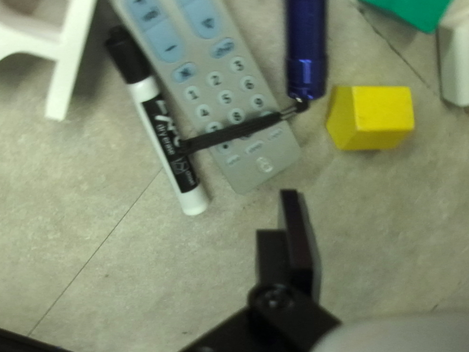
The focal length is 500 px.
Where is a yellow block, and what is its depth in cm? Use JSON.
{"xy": [372, 109], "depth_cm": 29.6}
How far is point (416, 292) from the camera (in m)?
0.45
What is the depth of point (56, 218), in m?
0.31
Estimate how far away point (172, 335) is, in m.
0.39
